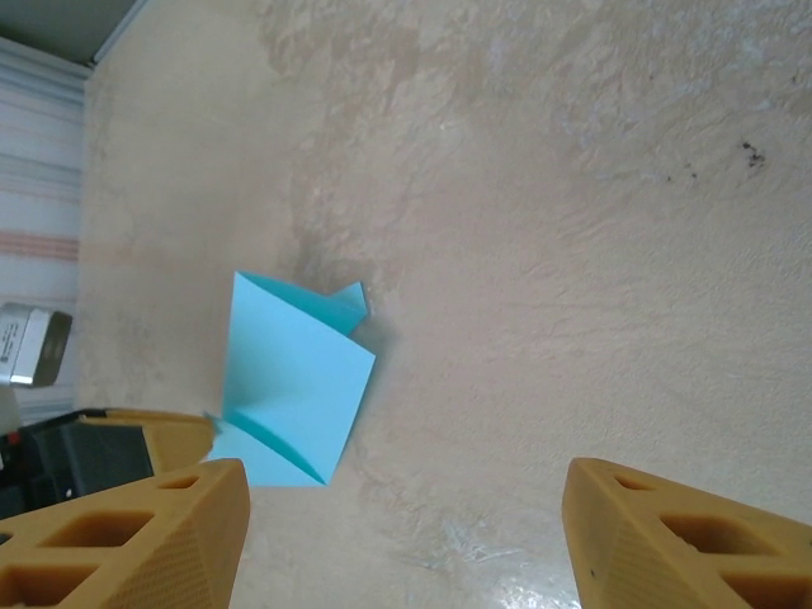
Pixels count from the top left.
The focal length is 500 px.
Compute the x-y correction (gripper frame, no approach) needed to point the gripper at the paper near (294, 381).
6.6 cm left / 9.9 cm down

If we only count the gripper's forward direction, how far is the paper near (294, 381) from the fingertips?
16.9 cm

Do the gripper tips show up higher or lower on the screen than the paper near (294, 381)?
lower

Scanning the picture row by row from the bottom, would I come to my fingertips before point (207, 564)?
no

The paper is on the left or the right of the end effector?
left

